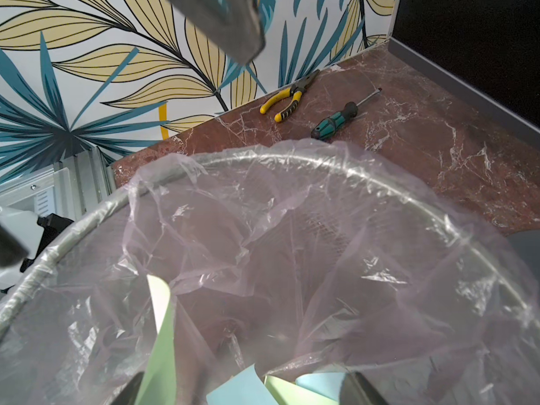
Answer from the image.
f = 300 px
Checking alignment with the green note at pixel (154, 391): does the arm go left or right? Reply in plain English.
In the photo, the green note at pixel (154, 391) is found to the left of the gripper.
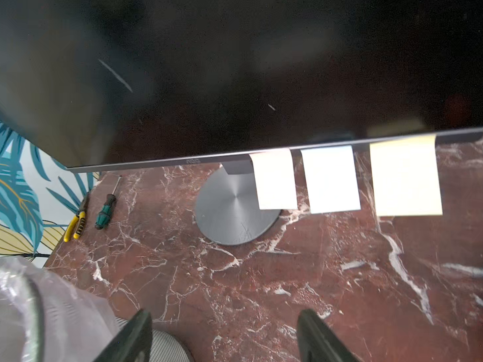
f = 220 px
Checking alignment with the small pale logo at pixel (194, 161): does the arm go left or right? Reply in plain English.
In the photo, the small pale logo at pixel (194, 161) is found to the left of the gripper.
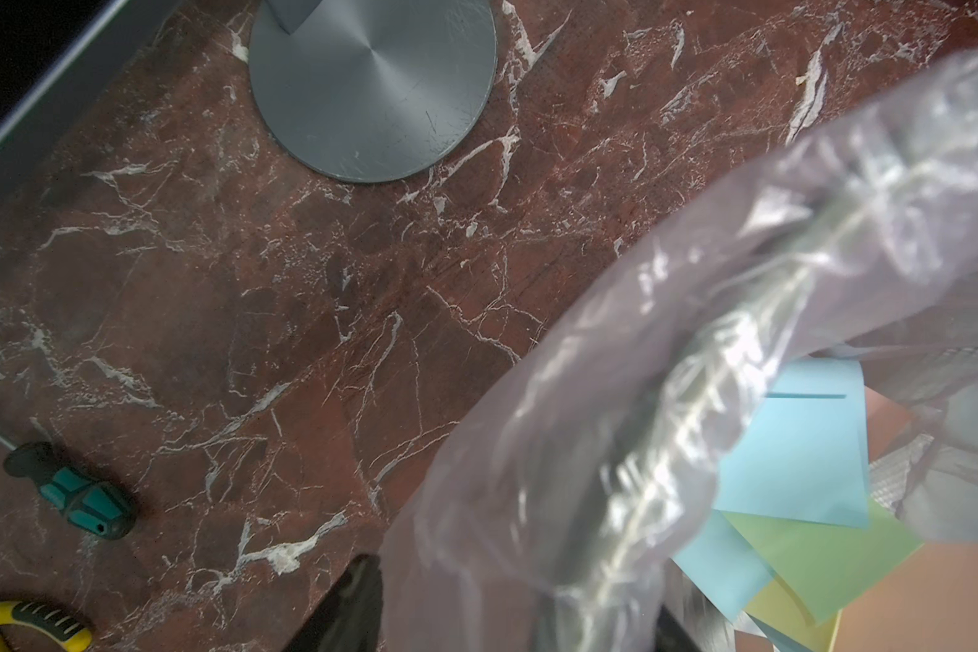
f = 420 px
Checking alignment with the green-and-black screwdriver: does the arm go left or right? Reply in plain English.
In the photo, the green-and-black screwdriver is found to the left of the gripper.
